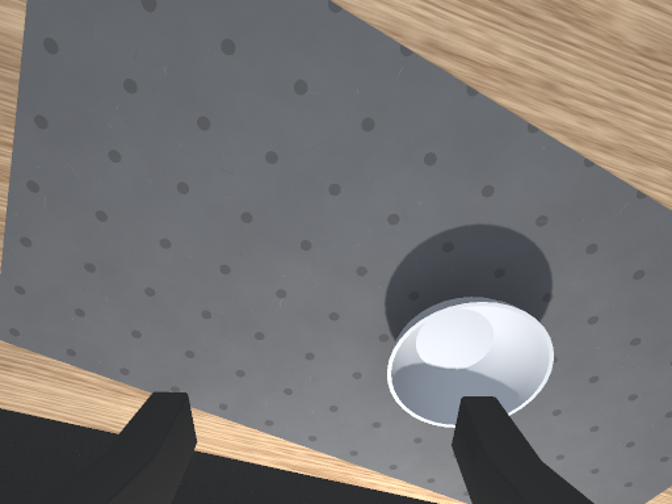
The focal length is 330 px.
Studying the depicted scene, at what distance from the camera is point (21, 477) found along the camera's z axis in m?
1.828

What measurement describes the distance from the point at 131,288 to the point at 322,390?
0.593 feet

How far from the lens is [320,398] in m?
0.304

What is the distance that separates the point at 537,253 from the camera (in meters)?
0.241

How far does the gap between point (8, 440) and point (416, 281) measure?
2461 mm

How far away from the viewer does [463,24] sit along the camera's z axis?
185 millimetres

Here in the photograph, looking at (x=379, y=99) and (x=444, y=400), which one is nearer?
(x=379, y=99)

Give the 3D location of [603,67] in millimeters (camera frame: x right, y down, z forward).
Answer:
(155, -107, 193)

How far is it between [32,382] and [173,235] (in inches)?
8.48

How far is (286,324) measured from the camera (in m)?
0.271

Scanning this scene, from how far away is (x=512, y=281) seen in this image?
0.251 meters

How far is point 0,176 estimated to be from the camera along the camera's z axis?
225 mm

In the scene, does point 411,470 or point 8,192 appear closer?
point 8,192

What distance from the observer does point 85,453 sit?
1737mm

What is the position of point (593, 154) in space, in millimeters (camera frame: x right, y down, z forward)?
(166, -63, 213)

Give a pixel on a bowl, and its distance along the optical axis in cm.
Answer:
[469, 358], 27.7 cm

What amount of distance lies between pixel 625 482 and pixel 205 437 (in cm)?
43.6

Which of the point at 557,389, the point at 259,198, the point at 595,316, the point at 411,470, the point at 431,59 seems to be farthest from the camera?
the point at 411,470
